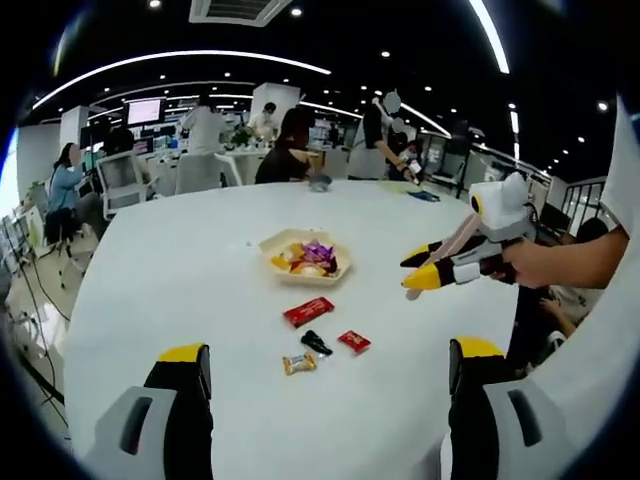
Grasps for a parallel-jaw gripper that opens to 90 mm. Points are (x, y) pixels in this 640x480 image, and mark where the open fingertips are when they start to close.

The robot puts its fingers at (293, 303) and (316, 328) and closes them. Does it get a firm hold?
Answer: Yes

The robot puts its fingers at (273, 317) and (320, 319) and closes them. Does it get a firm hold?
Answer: No

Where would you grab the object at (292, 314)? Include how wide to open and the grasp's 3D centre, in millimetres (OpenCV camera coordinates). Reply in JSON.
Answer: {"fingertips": [[301, 303], [318, 322]], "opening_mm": 51, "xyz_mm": [-27, 111, 340]}

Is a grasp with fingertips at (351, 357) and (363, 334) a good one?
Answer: Yes

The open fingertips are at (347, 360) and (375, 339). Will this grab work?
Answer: Yes

